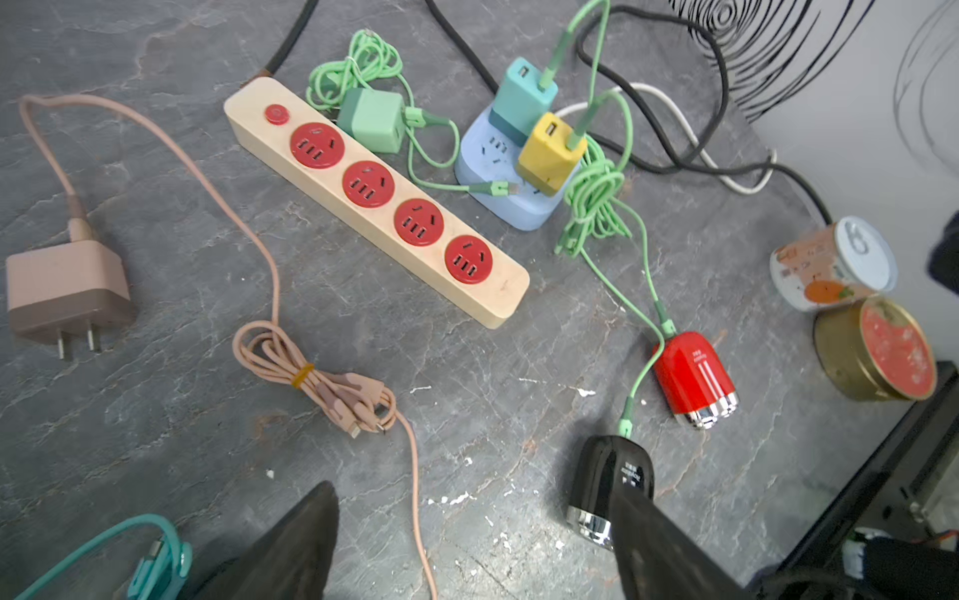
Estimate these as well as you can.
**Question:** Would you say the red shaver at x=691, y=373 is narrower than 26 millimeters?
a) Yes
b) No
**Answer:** b)

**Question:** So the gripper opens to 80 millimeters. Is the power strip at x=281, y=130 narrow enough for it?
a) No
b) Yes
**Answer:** b)

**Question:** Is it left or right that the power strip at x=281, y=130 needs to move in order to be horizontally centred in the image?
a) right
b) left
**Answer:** a)

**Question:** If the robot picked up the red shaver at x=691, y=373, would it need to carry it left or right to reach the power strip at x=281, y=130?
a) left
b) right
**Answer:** a)

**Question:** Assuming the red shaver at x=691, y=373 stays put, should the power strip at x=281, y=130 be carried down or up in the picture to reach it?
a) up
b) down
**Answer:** b)

